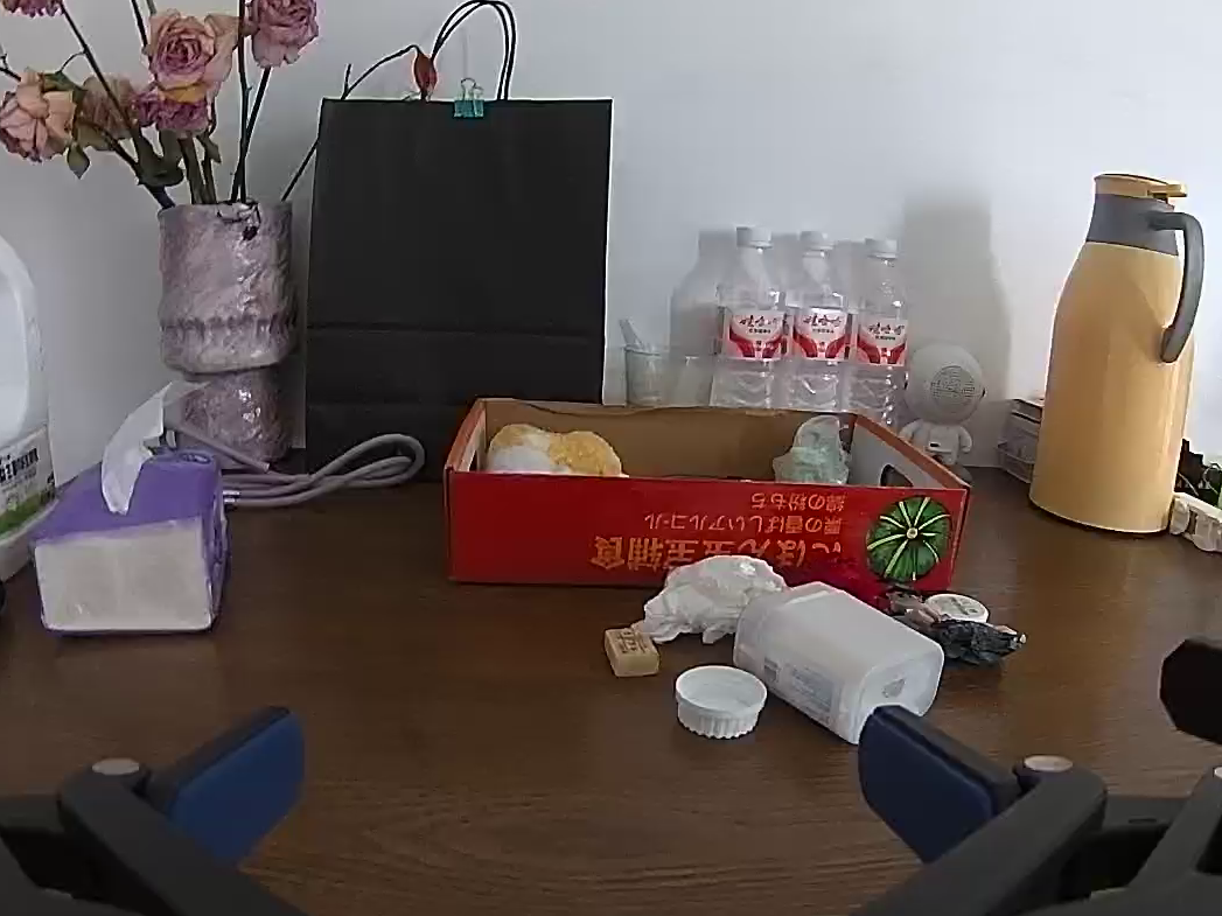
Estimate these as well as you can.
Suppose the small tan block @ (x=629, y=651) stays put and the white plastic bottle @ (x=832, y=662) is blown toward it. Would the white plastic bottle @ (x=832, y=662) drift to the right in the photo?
no
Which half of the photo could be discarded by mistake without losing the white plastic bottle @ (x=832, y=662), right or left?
left
